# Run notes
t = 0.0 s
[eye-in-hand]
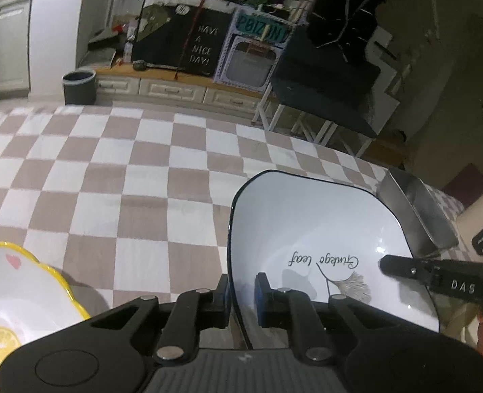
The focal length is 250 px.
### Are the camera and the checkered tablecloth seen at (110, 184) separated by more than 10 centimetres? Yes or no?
Yes

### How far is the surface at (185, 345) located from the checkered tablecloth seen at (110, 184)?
I get 18 centimetres.

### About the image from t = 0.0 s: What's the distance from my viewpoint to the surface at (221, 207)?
About 22 centimetres from the camera.

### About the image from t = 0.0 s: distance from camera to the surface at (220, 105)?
Depth: 181 centimetres.

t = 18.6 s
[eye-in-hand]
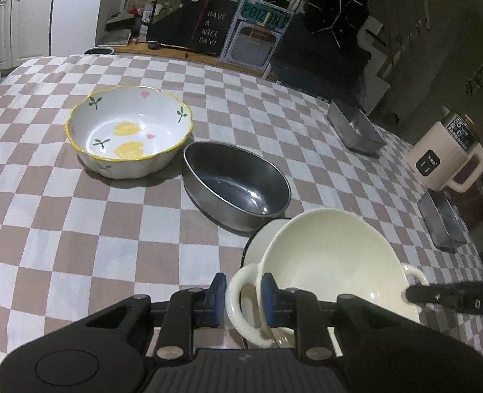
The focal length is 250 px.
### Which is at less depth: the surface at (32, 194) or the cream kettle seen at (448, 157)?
The surface at (32, 194) is closest.

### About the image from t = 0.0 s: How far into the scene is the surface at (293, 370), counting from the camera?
It's 5 centimetres away.

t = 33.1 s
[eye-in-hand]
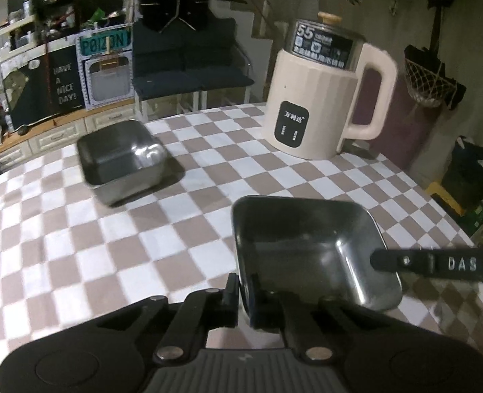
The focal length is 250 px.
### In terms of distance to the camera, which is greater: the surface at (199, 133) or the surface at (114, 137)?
The more distant is the surface at (199, 133).

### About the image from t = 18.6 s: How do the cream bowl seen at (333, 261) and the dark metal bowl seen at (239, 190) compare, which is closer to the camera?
The cream bowl, I think.

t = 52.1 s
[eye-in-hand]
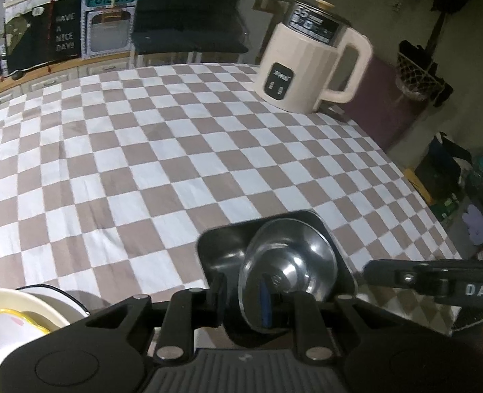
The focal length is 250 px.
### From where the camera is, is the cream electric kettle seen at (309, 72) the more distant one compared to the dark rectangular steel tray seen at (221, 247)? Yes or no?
Yes

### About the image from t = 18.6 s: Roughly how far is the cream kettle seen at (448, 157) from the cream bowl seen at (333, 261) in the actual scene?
Somewhere around 54 centimetres.

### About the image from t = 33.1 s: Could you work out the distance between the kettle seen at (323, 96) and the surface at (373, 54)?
Straight line: 10 centimetres.

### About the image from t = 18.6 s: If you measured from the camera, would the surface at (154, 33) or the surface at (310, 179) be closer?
Closer: the surface at (310, 179)

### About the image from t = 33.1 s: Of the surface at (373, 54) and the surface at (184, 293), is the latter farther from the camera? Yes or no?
No

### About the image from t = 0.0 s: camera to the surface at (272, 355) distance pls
The camera is 6 centimetres from the surface at (272, 355).

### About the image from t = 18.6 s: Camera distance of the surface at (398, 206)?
42 centimetres.

